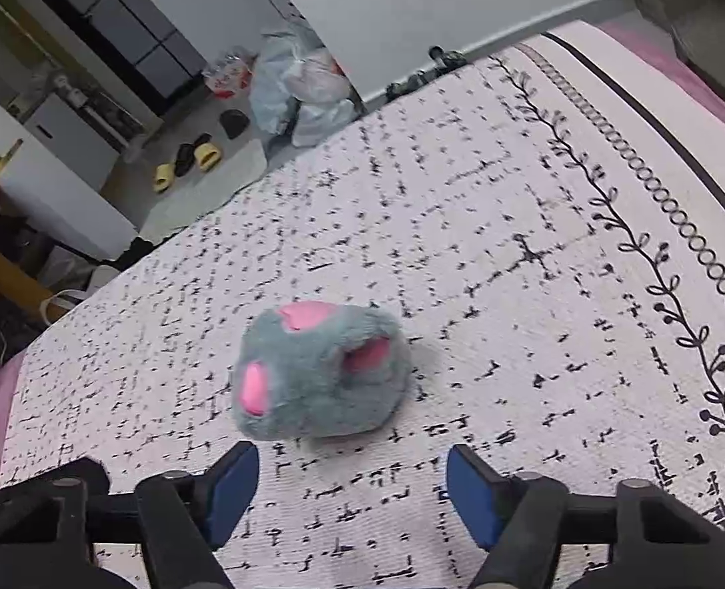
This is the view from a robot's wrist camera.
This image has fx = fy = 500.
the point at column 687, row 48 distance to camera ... 0.364 meters
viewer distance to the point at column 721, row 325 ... 0.195 meters
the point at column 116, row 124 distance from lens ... 2.857 meters
